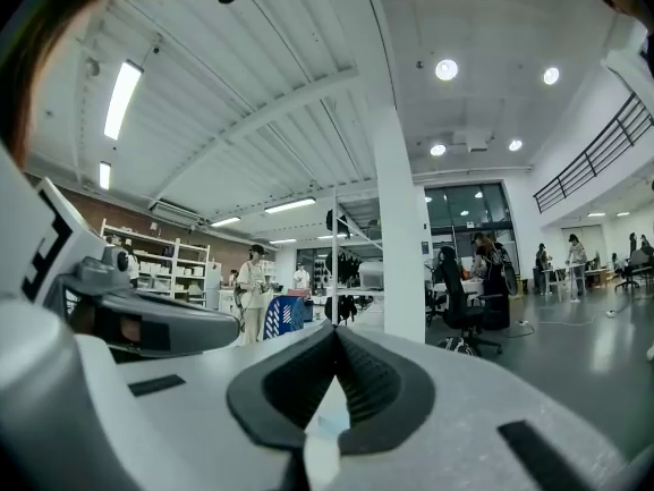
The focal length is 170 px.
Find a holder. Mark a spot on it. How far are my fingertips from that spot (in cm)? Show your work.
Where the fingertips would meet: at (324, 323), depth ≈ 10.7 cm
Holder: at (279, 315), depth ≈ 51.7 cm
Forward = object depth - fingertip depth = 51.7 - 10.7 = 41.0 cm
Right of the fingertips ≈ -17.5 cm
Down from the fingertips ≈ 18.6 cm
Distance = sqrt(forward^2 + right^2 + down^2) = sqrt(41.0^2 + (-17.5)^2 + 18.6^2) = 48.3 cm
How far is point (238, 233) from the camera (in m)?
5.495
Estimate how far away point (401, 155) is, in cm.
119.7
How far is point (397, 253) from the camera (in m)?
1.081
